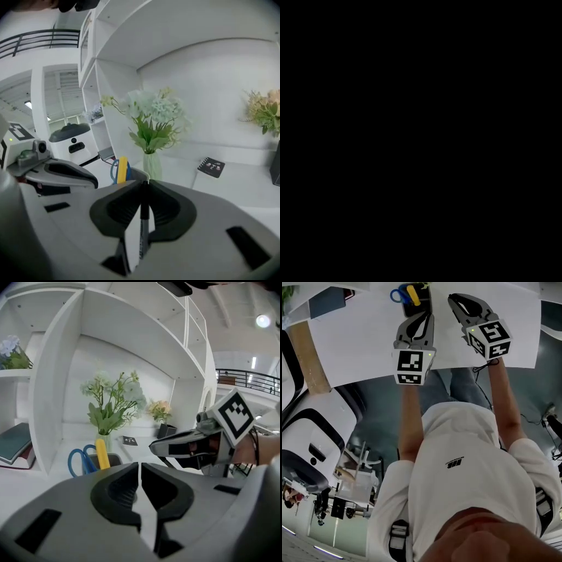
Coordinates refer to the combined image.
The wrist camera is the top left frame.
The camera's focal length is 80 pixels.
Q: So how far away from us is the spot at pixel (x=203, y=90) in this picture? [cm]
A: 23.7 cm.
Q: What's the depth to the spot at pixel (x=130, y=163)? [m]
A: 0.401 m.
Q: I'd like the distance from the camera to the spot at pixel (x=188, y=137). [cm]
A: 33.8 cm.
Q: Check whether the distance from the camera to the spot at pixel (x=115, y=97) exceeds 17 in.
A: No.
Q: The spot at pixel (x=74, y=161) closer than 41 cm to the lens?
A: No.
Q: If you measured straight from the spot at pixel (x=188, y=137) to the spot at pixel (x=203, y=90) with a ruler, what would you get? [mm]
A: 205 mm.
